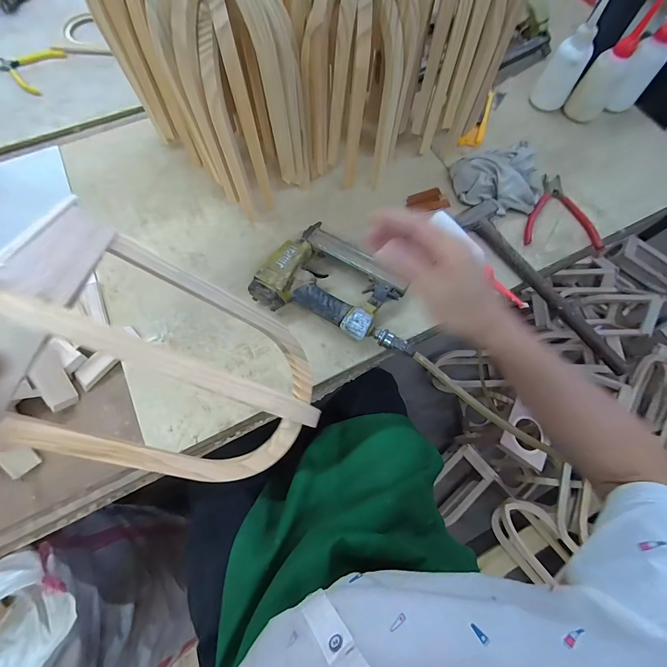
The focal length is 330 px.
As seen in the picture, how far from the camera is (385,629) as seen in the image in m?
0.273

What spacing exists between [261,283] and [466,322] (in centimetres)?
27.4

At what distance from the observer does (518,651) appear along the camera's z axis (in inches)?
8.65

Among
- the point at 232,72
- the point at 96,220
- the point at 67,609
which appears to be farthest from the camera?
the point at 96,220

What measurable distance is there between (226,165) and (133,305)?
24.2 cm

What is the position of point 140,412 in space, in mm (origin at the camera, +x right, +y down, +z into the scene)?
(-251, 102, 424)

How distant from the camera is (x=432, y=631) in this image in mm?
258

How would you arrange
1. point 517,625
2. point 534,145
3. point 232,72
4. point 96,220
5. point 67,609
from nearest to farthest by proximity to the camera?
point 517,625, point 232,72, point 67,609, point 96,220, point 534,145

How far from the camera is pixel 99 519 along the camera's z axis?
0.620 m

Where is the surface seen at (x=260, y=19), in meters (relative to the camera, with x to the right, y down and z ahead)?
(-0.070, -0.300, 0.311)

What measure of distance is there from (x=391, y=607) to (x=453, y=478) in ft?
2.790

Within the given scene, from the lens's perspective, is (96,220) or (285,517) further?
(96,220)

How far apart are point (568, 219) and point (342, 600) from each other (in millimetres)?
615

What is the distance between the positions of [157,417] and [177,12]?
1.414 ft

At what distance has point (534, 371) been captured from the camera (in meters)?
0.291

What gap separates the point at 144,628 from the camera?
1.900 feet

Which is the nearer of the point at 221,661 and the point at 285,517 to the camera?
the point at 221,661

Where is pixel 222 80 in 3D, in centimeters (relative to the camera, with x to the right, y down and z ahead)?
(-11.7, -26.6, 34.2)

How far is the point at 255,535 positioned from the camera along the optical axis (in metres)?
0.435

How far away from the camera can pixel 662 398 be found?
0.857 m

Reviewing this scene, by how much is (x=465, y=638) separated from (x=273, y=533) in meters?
0.269

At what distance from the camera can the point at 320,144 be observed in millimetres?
480
